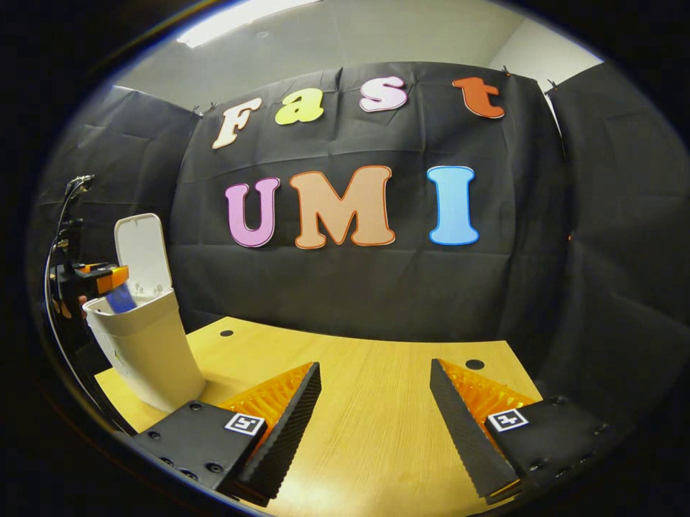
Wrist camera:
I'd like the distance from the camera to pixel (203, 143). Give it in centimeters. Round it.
102 centimeters
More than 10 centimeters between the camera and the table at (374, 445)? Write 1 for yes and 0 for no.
1
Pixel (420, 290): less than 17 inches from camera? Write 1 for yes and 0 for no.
0
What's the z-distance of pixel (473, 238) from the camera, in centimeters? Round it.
68 centimeters
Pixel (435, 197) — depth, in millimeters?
707 millimeters
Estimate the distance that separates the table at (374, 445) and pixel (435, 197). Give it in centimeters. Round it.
76 centimeters
